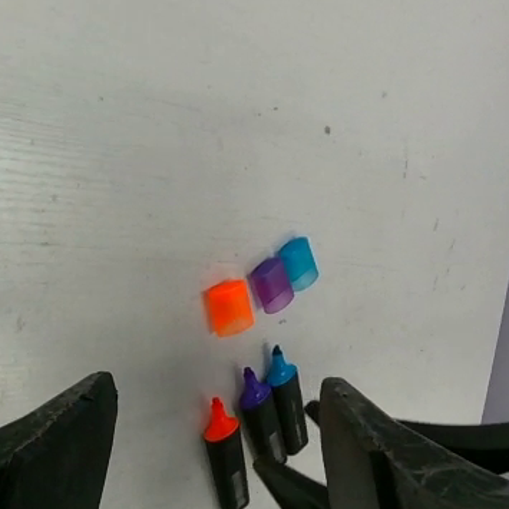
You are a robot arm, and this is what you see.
How much lateral travel brings the tool tip in line with the stubby black marker @ (283, 373)?
A) right by 3.8 centimeters
B) left by 3.8 centimeters
A) right by 3.8 centimeters

How much lateral travel brings the tool tip in line with the blue cap @ (296, 254)?
A) left by 4.5 centimeters
B) right by 4.5 centimeters
B) right by 4.5 centimeters

Give me the fingertip distance to the orange cap @ (228, 304).
A) 43.2 centimeters
B) 20.7 centimeters
B) 20.7 centimeters

how far is the blue cap @ (296, 254) in front of gripper along the direction its pointing
A) 29.8 centimeters
B) 20.1 centimeters
B) 20.1 centimeters

Range to the stubby black marker @ (283, 373)?
A) 10.9 centimeters
B) 21.0 centimeters
C) 40.3 centimeters
D) 77.4 centimeters
C) 40.3 centimeters

